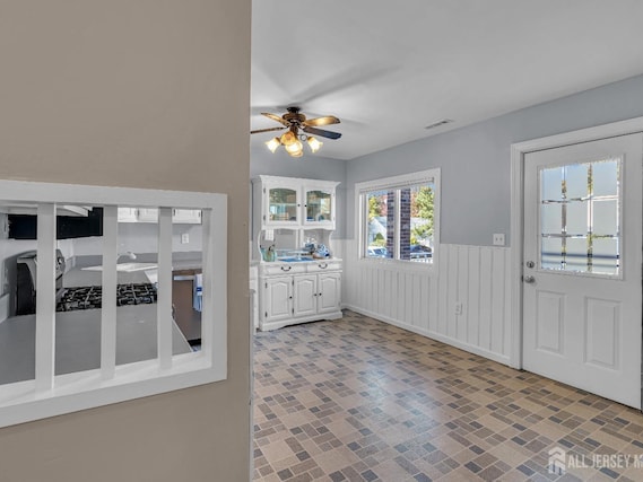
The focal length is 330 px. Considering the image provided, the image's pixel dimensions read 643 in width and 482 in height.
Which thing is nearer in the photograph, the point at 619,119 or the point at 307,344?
the point at 619,119

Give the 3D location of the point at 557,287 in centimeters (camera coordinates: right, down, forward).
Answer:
(201, 40, 289)

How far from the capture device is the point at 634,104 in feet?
8.14

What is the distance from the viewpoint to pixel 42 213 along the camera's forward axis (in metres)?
0.72

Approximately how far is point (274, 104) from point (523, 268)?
2.73m

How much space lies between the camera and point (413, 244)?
435 cm

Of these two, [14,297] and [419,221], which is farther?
[419,221]

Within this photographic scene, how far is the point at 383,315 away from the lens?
4.60 metres

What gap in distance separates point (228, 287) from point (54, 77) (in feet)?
2.10

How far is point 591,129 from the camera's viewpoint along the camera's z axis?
2.66 metres

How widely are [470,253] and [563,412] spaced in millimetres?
1585

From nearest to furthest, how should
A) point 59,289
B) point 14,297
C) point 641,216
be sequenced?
point 14,297, point 59,289, point 641,216

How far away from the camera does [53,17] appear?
27.7 inches

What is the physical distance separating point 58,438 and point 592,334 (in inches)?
133

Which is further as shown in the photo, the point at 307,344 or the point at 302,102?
the point at 307,344

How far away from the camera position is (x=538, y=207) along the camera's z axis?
9.92 feet

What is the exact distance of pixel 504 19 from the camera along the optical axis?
1.82 metres

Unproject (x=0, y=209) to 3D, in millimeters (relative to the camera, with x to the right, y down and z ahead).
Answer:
(-1379, -135, 1341)

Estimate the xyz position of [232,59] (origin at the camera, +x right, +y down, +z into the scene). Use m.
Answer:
(-0.25, -0.51, 0.91)

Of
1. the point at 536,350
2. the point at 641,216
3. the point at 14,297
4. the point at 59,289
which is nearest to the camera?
the point at 14,297

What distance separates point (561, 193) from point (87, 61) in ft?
11.0

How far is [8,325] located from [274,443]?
58.6 inches

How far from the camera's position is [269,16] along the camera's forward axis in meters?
1.76
